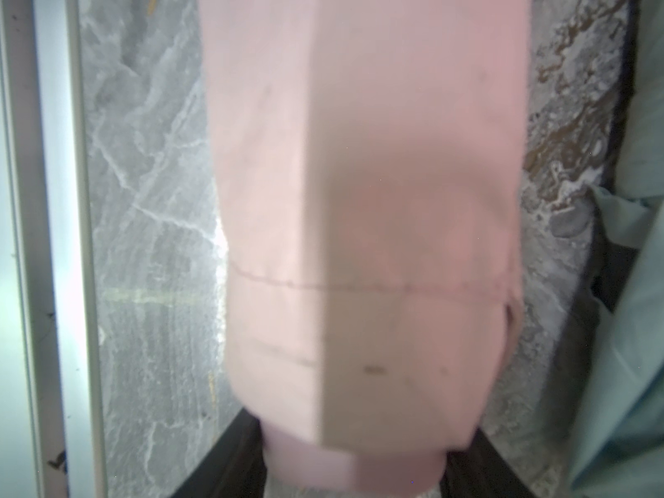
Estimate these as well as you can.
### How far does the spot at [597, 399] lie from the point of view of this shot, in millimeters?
72 mm

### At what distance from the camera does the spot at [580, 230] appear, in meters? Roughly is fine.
0.09 m

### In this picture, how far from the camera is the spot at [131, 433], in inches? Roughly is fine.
4 in

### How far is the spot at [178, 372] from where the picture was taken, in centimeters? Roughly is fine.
10 cm

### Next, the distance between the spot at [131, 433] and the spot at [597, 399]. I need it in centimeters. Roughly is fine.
15 cm

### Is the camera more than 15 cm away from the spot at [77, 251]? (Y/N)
N

